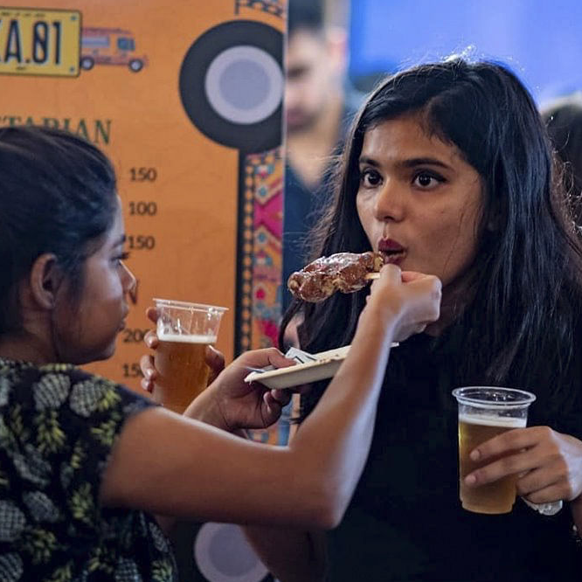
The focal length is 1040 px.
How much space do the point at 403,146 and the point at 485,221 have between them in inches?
8.8

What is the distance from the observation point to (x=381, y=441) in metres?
2.05

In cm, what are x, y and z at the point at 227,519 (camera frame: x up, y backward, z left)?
(-33, -152, 9)

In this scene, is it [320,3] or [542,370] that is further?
[320,3]

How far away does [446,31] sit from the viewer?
5578 millimetres

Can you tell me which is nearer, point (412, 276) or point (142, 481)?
point (142, 481)

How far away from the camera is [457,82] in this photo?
210cm

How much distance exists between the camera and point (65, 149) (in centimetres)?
174

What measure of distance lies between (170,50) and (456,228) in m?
0.99

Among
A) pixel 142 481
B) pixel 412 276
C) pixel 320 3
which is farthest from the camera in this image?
pixel 320 3

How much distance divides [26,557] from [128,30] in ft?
5.00

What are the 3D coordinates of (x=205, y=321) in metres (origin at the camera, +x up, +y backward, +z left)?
(-0.06, -2.22, 0.18)

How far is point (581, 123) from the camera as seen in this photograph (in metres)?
3.07

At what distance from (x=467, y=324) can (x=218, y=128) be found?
2.99ft

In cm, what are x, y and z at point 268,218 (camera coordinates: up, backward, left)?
(18, -265, 6)

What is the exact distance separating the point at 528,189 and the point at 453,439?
0.52m

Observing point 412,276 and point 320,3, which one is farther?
point 320,3

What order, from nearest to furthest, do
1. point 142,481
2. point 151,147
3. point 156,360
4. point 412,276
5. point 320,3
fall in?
point 142,481
point 412,276
point 156,360
point 151,147
point 320,3

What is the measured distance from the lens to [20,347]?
1.71 m

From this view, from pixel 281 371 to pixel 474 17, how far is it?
4277 millimetres

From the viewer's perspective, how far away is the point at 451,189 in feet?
6.67

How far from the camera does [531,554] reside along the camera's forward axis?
6.34ft

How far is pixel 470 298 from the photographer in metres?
2.11
